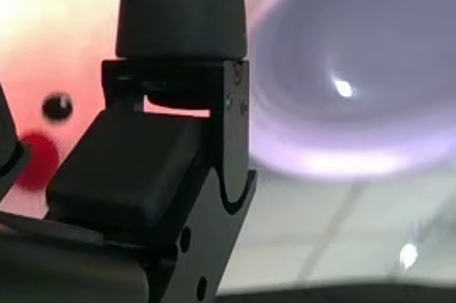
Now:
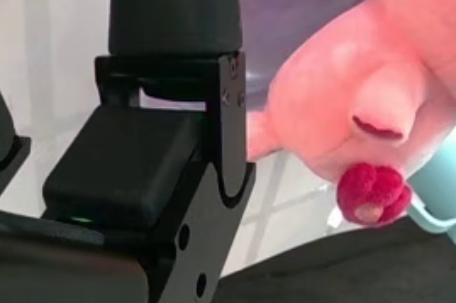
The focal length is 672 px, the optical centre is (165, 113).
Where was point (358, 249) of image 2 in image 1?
[421, 302]
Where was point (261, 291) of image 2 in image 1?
out of view
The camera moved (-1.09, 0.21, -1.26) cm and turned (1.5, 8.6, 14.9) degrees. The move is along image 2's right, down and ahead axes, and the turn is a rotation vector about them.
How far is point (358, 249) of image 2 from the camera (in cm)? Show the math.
In image 1: (421, 302)
Lens distortion: small
Corrected for the turn = (421, 302) rotated by (-1.5, -8.6, -14.9) degrees = (353, 255)
Parallax in y = 255 - 249 = 6 px, too small to triangulate
Depth by eye: about 104.8 cm
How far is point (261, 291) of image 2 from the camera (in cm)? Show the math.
In image 1: out of view, so can't triangulate
Depth by eye: about 96.2 cm
